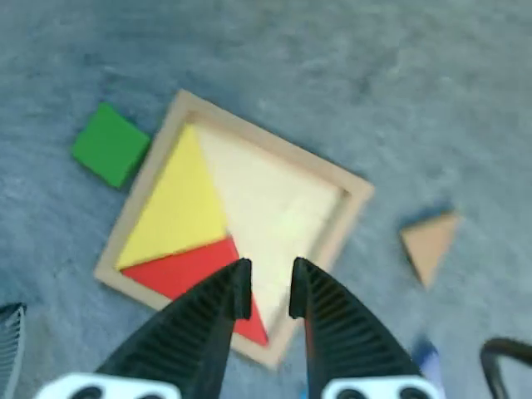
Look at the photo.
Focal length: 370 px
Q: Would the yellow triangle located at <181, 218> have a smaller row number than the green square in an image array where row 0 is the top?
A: no
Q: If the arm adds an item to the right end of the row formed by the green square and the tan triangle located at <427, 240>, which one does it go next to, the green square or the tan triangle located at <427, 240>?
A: the tan triangle
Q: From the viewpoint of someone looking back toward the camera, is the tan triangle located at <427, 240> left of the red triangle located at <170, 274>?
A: yes
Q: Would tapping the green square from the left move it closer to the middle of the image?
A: yes
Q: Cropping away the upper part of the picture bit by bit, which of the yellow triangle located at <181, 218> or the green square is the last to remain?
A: the yellow triangle
